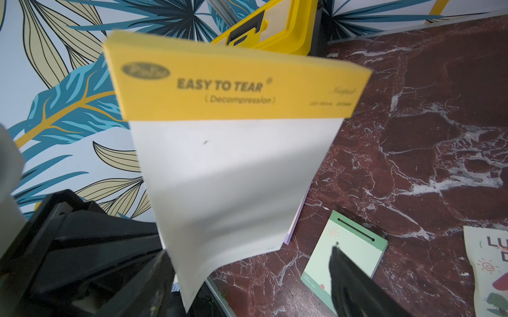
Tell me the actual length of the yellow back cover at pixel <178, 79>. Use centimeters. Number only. 8.8
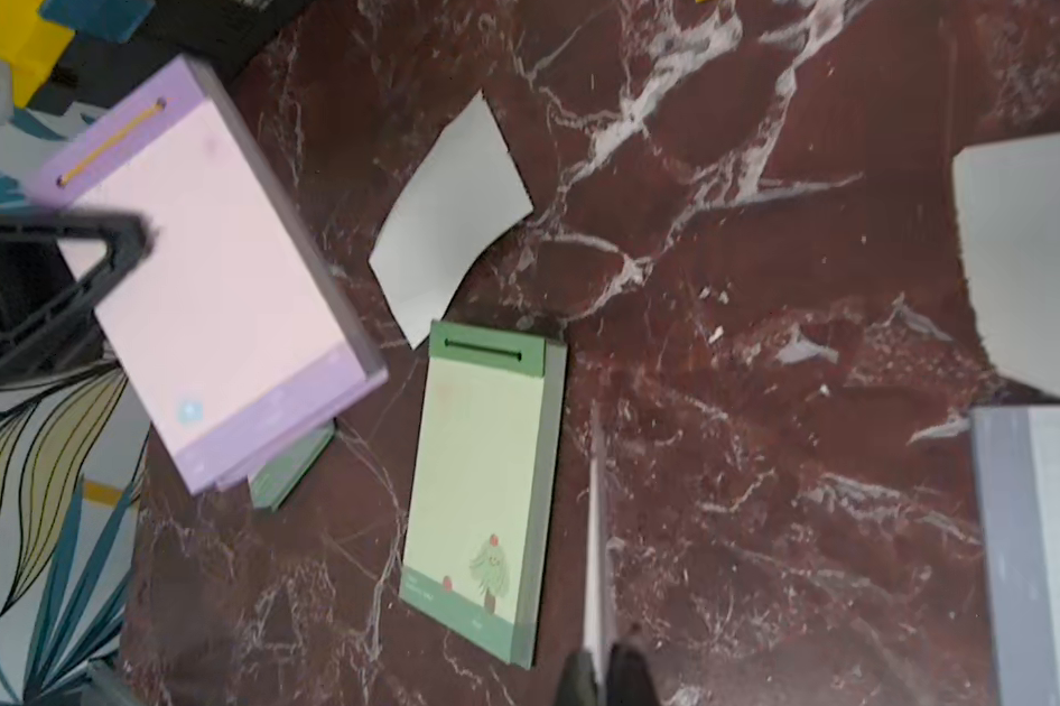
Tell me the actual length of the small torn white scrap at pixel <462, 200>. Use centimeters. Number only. 12.0
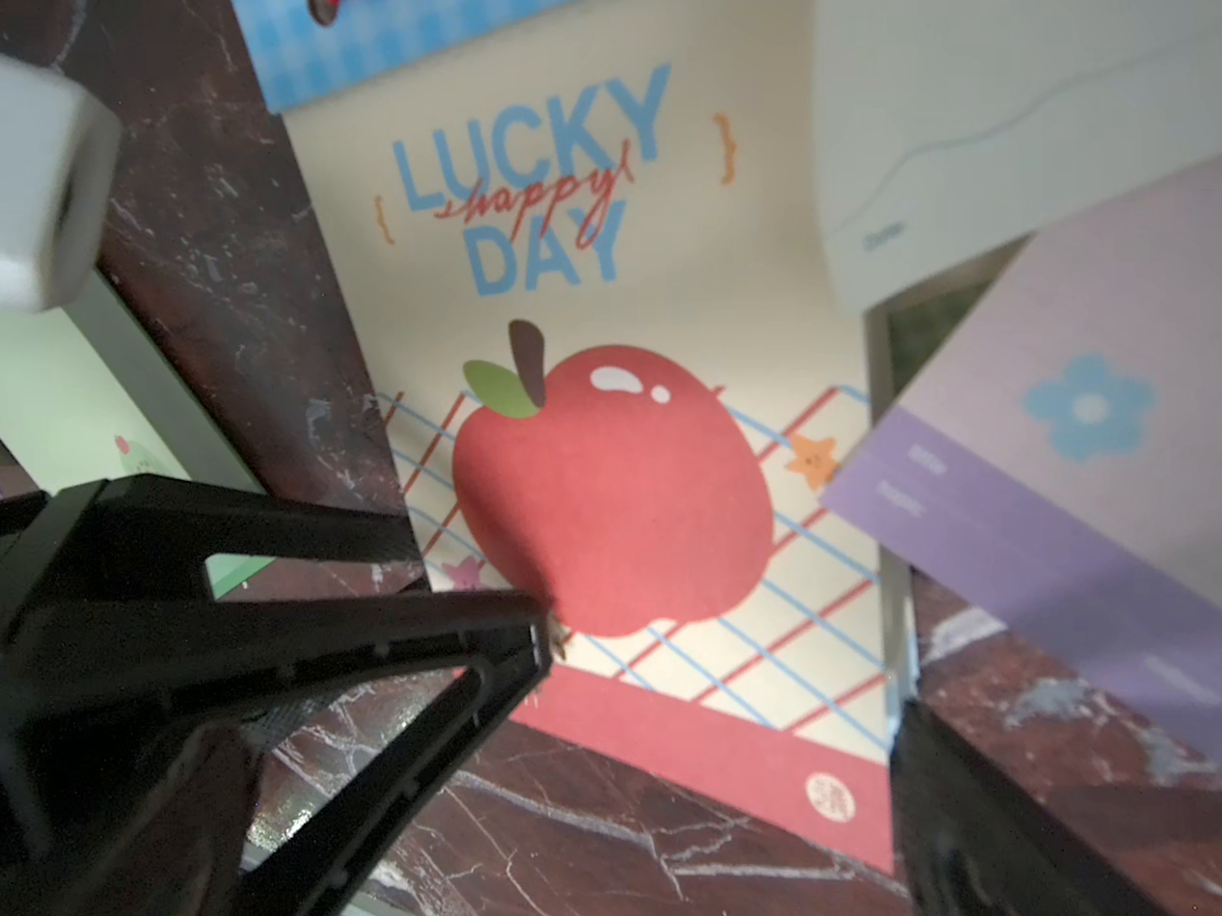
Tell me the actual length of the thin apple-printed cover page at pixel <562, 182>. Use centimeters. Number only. 14.5
